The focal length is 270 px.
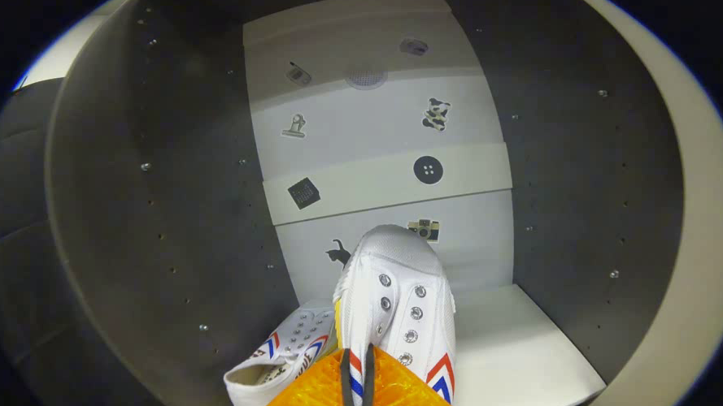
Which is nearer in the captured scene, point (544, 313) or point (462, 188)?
point (544, 313)

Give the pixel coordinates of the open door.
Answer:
[697, 266]

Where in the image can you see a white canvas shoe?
(398,298)

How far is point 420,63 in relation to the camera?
33.4 cm

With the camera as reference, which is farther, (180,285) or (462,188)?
(462,188)

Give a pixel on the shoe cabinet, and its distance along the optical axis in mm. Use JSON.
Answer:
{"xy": [160, 209], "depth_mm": 173}

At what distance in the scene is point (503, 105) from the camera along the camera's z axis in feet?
0.966

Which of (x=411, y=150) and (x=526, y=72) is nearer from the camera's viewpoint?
(x=526, y=72)

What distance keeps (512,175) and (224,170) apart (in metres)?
0.362

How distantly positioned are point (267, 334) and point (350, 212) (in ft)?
0.693

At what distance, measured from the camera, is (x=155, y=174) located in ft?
0.567

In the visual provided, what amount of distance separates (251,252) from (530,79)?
39.0 cm

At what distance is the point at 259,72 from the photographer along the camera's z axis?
14.00 inches

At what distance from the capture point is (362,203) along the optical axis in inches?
13.93

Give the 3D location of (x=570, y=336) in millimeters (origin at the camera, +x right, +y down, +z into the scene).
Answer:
(223, 147, 179)

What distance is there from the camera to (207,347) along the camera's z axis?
0.559ft

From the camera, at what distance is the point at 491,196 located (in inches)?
13.21

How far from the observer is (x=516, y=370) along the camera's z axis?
6.67 inches

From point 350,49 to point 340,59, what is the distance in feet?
0.086

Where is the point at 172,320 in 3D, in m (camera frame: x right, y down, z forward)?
(-0.149, 0.097, 0.149)
